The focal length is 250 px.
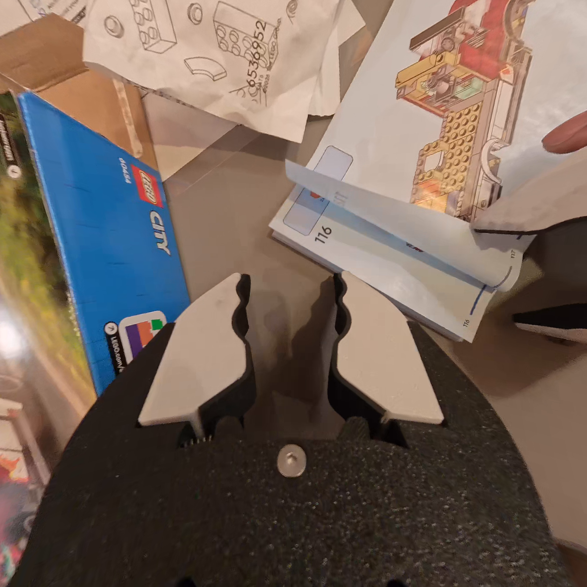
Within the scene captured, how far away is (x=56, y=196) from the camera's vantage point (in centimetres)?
9.4

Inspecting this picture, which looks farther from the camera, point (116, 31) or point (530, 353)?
point (530, 353)

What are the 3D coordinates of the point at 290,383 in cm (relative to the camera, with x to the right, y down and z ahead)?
(-0.2, 6.0, 16.4)

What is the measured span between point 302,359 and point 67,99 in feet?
0.769

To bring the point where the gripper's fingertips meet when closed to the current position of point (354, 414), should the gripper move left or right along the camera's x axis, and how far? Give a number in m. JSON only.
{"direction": "right", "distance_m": 0.018}

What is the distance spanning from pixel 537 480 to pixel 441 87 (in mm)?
229

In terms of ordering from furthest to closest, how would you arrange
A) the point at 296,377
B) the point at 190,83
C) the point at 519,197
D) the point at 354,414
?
the point at 296,377
the point at 190,83
the point at 519,197
the point at 354,414

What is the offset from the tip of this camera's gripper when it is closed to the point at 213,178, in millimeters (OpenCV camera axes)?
(-51, -65, 15)

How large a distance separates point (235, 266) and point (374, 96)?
0.126 m

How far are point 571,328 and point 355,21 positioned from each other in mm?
191

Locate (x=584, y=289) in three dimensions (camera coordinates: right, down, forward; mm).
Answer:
(156, -2, 132)

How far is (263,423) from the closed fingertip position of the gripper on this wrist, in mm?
104

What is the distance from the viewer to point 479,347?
0.470ft

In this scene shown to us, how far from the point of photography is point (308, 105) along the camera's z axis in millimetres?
130

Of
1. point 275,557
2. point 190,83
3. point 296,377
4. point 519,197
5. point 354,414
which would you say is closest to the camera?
point 275,557

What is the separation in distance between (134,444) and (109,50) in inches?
6.28

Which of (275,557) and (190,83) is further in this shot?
(190,83)

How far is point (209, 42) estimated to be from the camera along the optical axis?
0.383 feet

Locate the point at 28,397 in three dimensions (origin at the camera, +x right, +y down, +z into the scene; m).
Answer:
(-0.106, 0.042, 0.098)

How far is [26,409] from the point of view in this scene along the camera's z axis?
9.9 cm

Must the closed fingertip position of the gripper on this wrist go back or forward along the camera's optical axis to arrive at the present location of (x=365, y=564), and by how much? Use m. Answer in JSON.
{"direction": "back", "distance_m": 0.106}

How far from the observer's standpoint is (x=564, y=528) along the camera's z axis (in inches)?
5.69

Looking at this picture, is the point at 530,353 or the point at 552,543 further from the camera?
the point at 530,353

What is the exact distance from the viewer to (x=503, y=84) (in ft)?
0.415

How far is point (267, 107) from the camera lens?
0.129 m

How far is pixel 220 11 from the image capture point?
0.363ft

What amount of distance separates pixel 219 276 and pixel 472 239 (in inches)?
5.68
